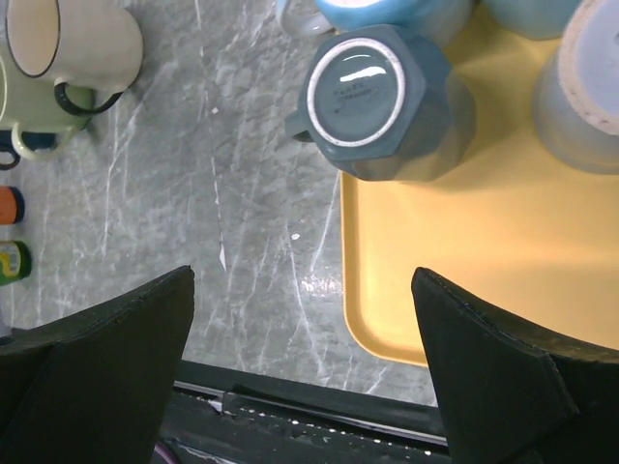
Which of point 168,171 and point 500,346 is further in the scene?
point 168,171

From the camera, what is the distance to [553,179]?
0.231 metres

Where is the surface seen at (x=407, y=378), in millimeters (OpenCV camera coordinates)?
(71, 115, 294)

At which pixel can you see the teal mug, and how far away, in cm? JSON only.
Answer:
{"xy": [372, 97], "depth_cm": 16.6}

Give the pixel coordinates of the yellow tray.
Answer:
(464, 280)

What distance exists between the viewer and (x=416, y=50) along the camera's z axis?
0.162 metres

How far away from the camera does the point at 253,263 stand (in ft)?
1.159

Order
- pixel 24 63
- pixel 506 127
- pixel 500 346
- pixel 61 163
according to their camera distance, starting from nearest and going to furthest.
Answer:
pixel 500 346 < pixel 506 127 < pixel 24 63 < pixel 61 163

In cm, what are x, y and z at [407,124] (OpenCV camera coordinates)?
(3.9, -4.5, 16.3)

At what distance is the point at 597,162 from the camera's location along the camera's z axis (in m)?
0.196

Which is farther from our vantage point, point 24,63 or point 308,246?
point 24,63

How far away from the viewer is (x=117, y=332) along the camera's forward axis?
9.2 centimetres

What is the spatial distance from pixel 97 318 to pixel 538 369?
0.315 ft

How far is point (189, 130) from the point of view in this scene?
372 mm

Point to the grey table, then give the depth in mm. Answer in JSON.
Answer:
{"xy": [194, 222], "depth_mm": 384}

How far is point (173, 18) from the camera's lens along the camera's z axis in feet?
1.199

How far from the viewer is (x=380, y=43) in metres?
0.161

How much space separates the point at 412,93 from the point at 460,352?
107mm

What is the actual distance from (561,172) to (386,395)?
20.7cm
